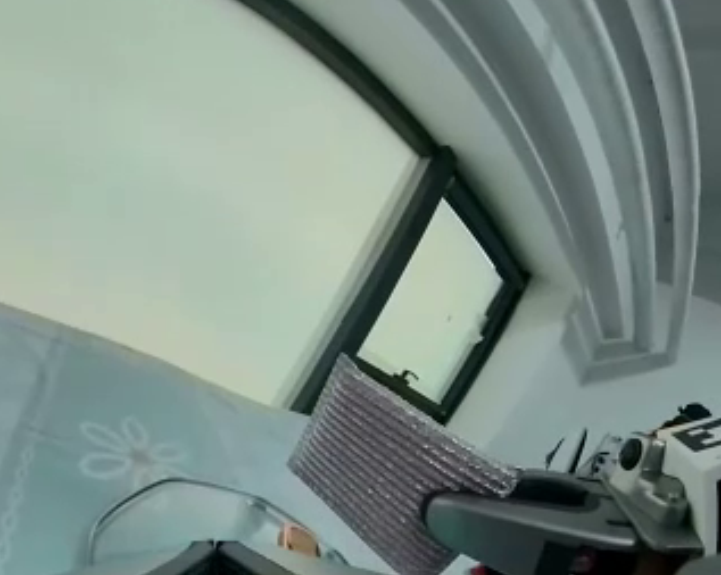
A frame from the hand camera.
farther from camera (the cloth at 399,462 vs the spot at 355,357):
the spot at 355,357
